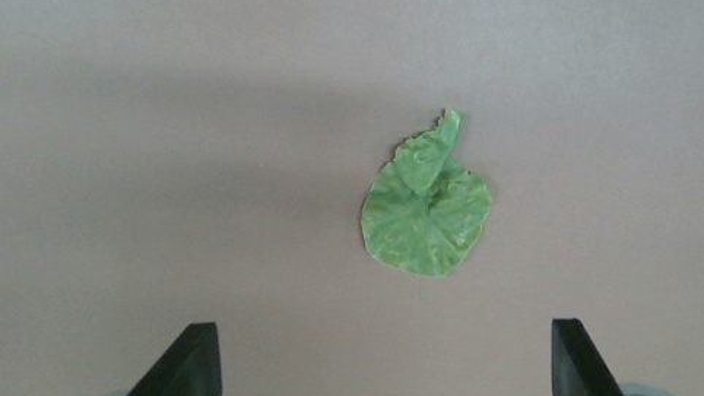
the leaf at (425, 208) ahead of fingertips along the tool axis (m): 0.315
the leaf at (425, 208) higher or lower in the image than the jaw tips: higher
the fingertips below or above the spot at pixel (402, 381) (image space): above
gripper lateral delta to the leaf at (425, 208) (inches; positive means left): -0.6
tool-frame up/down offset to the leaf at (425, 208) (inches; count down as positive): 2.0
